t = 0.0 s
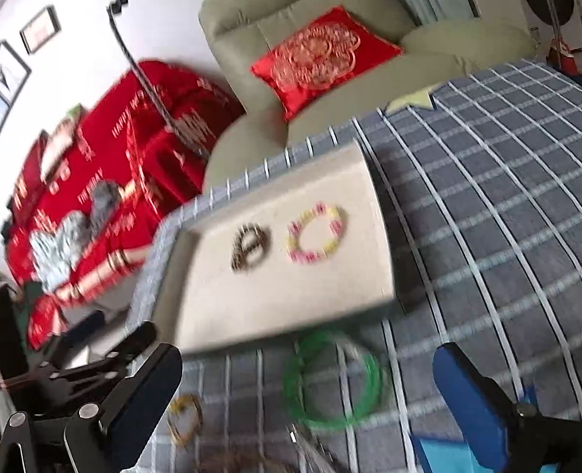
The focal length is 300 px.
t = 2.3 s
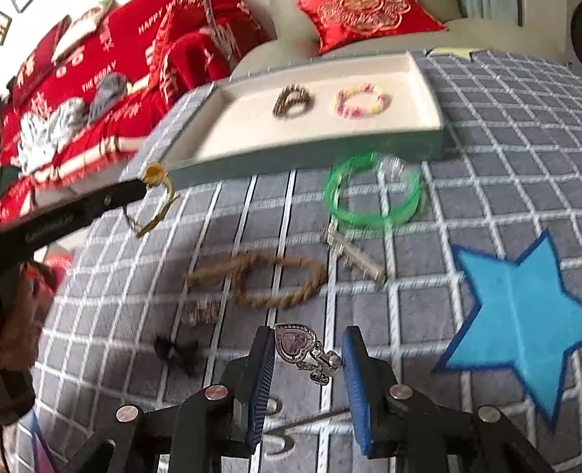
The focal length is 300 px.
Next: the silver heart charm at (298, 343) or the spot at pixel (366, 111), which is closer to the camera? The silver heart charm at (298, 343) is closer to the camera.
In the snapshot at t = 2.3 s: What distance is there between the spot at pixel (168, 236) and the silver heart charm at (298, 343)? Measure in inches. It's about 7.9 inches.
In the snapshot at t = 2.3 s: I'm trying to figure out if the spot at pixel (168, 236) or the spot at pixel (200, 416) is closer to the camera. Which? Closer: the spot at pixel (200, 416)
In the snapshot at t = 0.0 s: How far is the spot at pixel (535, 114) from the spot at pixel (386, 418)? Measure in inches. Close to 13.7 inches.
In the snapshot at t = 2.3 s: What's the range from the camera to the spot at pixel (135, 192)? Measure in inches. Roughly 8.1 inches from the viewpoint.
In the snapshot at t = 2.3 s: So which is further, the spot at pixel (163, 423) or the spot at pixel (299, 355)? the spot at pixel (299, 355)
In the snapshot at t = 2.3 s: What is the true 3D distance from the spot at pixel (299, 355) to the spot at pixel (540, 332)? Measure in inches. ~5.7 inches
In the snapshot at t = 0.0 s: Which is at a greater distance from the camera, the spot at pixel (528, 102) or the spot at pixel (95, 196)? The spot at pixel (95, 196).
